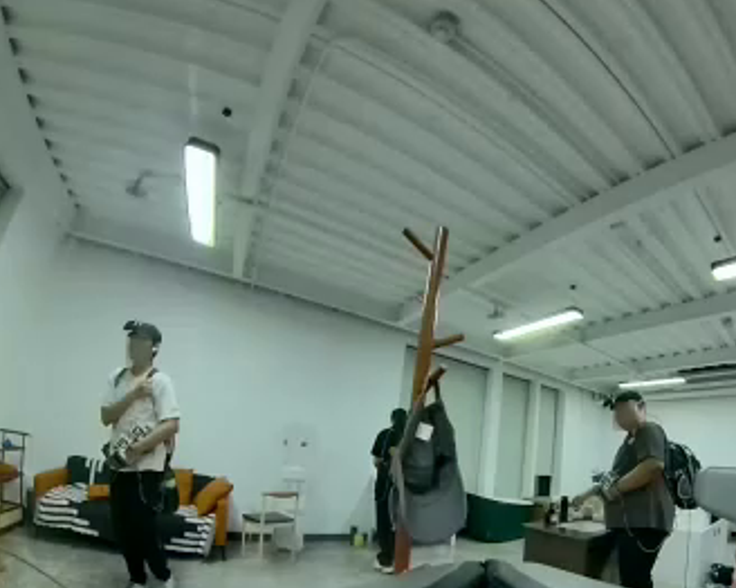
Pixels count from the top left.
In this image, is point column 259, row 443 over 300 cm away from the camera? Yes
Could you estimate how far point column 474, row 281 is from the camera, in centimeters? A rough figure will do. 375 cm
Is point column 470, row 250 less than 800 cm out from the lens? Yes
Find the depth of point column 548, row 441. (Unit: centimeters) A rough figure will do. 553 cm
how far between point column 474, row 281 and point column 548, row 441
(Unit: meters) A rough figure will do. 4.16 m
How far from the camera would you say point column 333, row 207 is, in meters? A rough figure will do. 3.59 m
